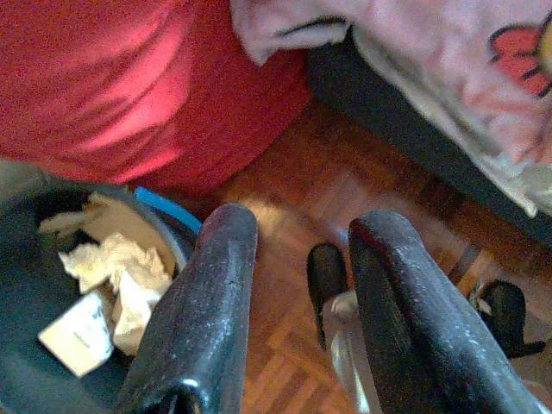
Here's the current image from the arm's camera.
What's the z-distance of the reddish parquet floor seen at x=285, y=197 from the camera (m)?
0.652 metres
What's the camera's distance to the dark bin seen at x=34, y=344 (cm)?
46.4 centimetres
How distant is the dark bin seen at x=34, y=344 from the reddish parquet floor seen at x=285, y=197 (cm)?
44.0 centimetres
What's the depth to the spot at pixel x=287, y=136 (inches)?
25.7 inches
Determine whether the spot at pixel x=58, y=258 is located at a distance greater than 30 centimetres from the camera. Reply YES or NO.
YES
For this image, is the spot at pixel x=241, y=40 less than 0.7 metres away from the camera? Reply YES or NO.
YES
